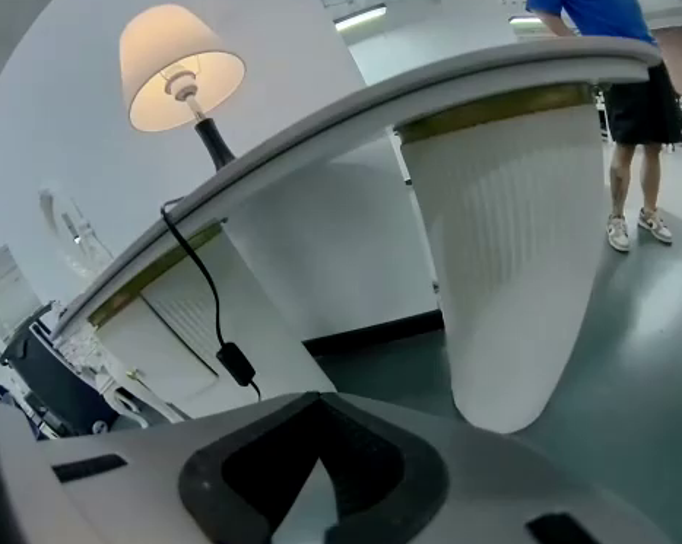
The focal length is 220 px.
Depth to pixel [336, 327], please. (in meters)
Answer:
About 0.905m
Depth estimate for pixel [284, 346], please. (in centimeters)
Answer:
About 55.0cm
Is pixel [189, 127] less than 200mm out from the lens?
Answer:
No
